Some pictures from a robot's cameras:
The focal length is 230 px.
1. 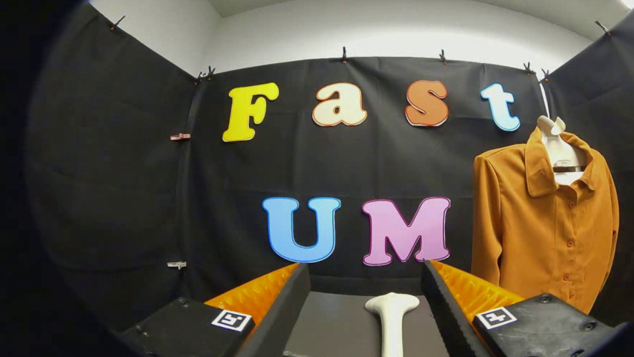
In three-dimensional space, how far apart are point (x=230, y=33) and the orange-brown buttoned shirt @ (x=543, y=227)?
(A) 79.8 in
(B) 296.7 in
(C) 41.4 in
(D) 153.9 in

A

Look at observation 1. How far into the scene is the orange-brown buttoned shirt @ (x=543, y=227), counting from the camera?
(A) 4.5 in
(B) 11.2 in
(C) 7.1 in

B

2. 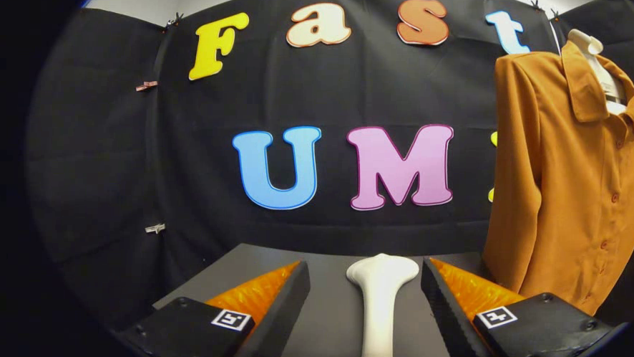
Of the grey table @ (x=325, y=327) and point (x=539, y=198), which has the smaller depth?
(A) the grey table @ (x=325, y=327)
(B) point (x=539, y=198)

B

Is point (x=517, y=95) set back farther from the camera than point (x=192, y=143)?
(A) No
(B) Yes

A

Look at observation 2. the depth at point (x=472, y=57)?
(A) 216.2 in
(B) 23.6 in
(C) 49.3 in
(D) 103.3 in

B

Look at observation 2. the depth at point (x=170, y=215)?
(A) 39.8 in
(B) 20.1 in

A

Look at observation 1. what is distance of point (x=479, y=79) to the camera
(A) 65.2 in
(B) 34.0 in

B

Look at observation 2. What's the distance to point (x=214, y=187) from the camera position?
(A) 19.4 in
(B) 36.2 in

B

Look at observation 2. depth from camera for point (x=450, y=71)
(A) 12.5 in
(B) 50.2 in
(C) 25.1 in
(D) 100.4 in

C

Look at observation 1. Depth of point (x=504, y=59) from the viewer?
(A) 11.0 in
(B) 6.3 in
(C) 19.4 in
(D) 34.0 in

D

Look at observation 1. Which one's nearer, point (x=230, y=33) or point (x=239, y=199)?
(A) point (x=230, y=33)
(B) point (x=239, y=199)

B

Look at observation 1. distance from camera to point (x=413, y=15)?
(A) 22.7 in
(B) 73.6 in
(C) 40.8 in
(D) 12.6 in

C

